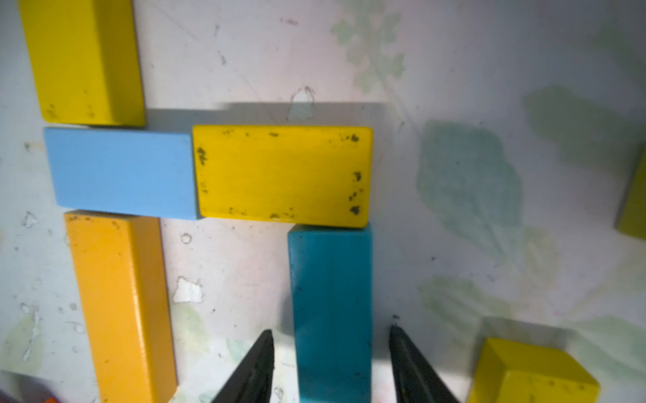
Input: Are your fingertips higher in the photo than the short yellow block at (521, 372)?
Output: Yes.
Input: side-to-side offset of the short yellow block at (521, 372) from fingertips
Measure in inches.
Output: Estimate: 2.7 inches to the right.
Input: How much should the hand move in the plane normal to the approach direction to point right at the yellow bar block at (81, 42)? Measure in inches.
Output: Move 3.2 inches to the left and 3.9 inches up.
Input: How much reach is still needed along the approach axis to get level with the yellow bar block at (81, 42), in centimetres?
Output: Roughly 2.7 centimetres.
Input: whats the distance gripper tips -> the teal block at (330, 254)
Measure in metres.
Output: About 0.041 metres straight-line.
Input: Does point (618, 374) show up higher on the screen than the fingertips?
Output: No.
